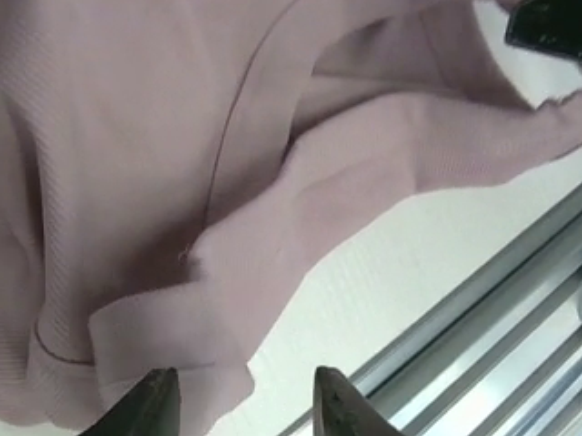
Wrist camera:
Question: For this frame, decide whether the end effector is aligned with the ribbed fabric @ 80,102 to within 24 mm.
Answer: No.

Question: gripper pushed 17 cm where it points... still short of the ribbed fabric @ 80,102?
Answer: No.

